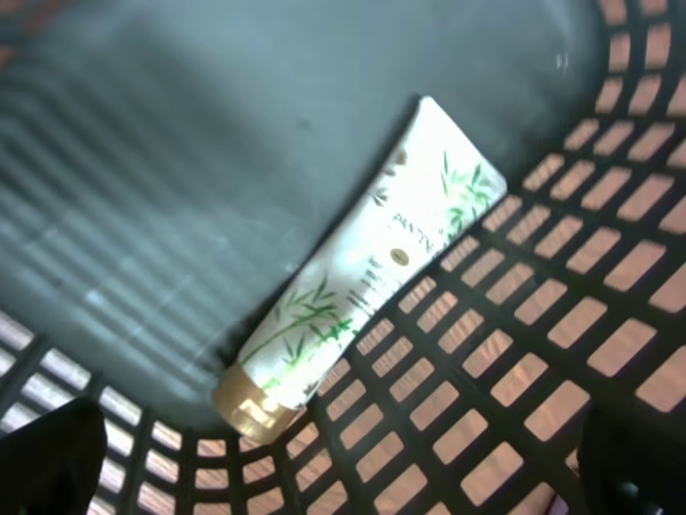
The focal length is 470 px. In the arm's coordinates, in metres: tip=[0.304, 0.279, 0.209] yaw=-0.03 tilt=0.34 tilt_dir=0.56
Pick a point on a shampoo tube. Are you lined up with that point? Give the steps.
Shampoo tube: at (438, 186)
Where the gripper would land: (240, 231)
Gap right in the picture ≈ 0.108 m
Gap up in the picture ≈ 0.027 m
Picture right, in the arm's axes = (cos(yaw), sin(yaw)) = (cos(-0.03), sin(-0.03)) = (1.000, -0.030)
Picture up, in the arm's axes = (-sin(yaw), cos(yaw)) = (0.030, 1.000)
Move = gap right × picture right + gap up × picture up = 0.108 × (1.000, -0.030) + 0.027 × (0.030, 1.000) = (0.109, 0.024) m
New position = tip + move = (0.304, 0.279) + (0.109, 0.024) = (0.413, 0.303) m
Length of the move = √(0.109² + 0.024²) = 0.112 m
Lined up (within 0.02 m)? 0.112 ≥ 0.02, so no
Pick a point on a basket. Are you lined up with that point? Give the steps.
Basket: at (126, 158)
Where the gripper would land: (240, 231)
Gap right in the picture ≈ -0.058 m
Gap up in the picture ≈ 0.043 m
Picture right, in the arm's axes = (cos(yaw), sin(yaw)) = (cos(-0.03), sin(-0.03)) = (1.000, -0.030)
Picture up, in the arm's axes = (-sin(yaw), cos(yaw)) = (0.030, 1.000)
Move = gap right × picture right + gap up × picture up = -0.058 × (1.000, -0.030) + 0.043 × (0.030, 1.000) = (-0.057, 0.045) m
New position = tip + move = (0.304, 0.279) + (-0.057, 0.045) = (0.247, 0.324) m
Length of the move = √((-0.057)² + 0.045²) = 0.073 m
Lined up (within 0.02 m)? 0.073 ≥ 0.02, so no
